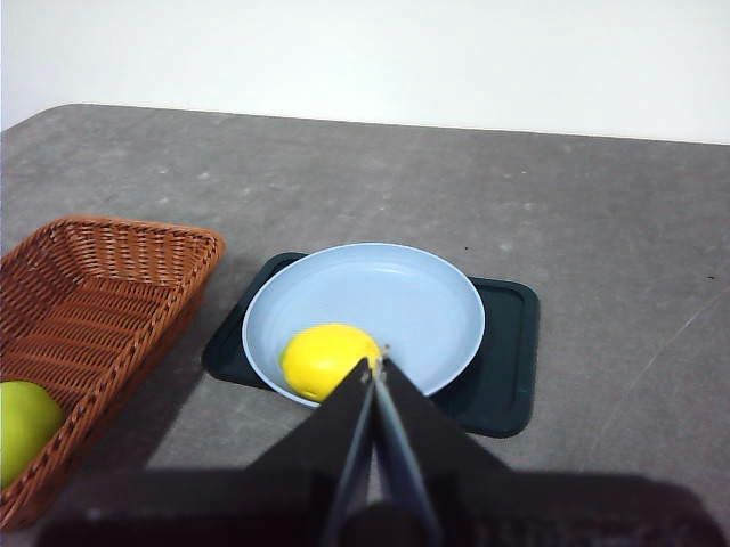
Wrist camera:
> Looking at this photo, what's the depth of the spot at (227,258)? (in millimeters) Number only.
547
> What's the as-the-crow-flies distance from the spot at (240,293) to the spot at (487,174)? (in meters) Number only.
0.344
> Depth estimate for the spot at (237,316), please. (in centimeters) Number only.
46.9
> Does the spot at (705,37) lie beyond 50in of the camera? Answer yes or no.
No.
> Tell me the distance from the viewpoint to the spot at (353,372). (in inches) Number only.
4.7
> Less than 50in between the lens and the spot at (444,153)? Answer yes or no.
Yes.
